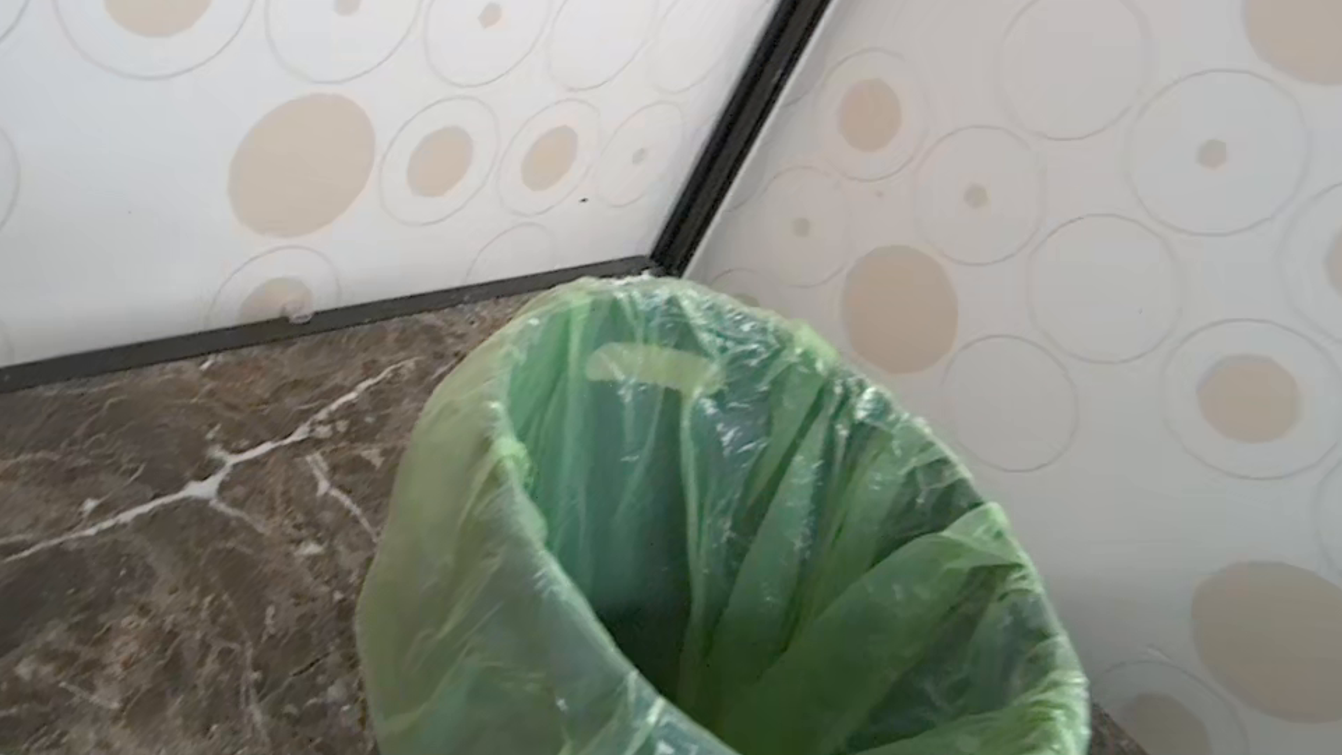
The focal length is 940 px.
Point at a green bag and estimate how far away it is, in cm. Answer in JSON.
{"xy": [718, 664], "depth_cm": 41.2}
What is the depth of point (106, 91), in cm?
50.4
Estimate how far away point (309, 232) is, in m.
0.656
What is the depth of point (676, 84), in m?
0.813
